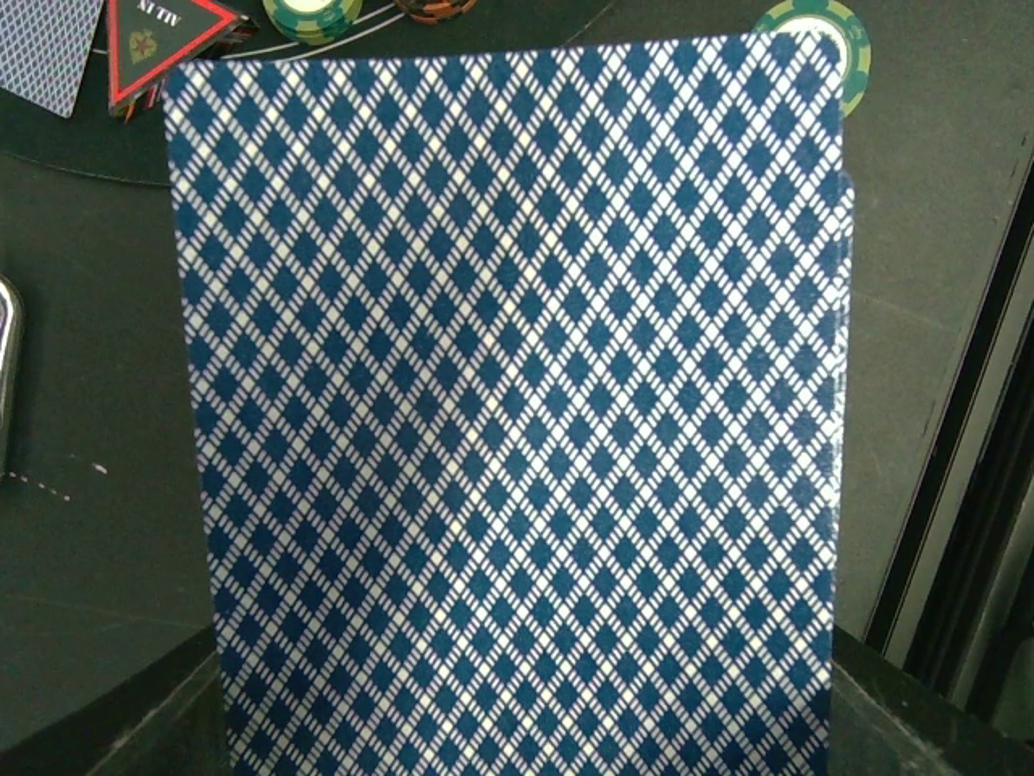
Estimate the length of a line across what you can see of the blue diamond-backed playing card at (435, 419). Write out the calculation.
True size ≈ 6.3 cm
Opposite edges: (198, 431), (842, 401)
Size in pixels = √((842 − 198)² + (431 − 401)²) = 645 px
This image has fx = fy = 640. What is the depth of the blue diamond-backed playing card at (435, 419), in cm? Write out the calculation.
Distance from the camera = focal length × true size / size in pixels = 640 × 6.3 / 645 = 6.3 cm
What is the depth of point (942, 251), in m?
0.226
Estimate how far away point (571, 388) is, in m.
0.061
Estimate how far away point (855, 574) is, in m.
0.235
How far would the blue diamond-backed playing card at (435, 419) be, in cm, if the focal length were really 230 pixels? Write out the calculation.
Distance from the camera = focal length × true size / size in pixels = 230 × 6.3 / 645 = 2.2 cm
